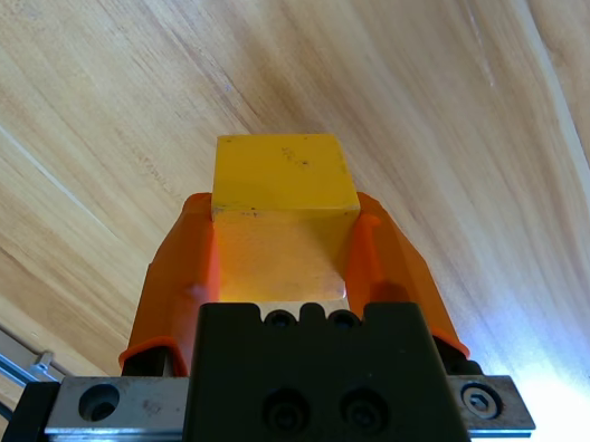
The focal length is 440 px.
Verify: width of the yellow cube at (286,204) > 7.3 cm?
no
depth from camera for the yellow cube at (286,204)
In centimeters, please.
12.0 cm
